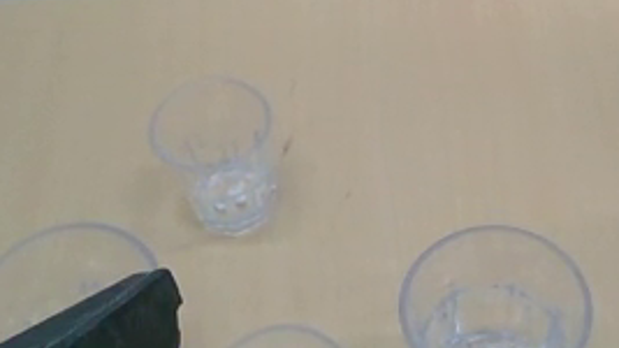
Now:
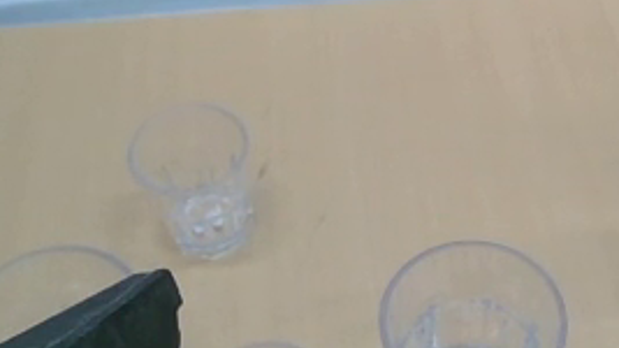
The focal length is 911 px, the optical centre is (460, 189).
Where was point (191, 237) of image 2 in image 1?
[213, 214]
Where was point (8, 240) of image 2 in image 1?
[31, 212]
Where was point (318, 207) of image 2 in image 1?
[343, 185]
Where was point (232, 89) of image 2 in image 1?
[259, 62]
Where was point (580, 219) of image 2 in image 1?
[610, 202]
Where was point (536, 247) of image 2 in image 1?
[564, 230]
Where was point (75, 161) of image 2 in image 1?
[99, 133]
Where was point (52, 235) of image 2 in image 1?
[75, 208]
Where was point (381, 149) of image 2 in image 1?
[408, 126]
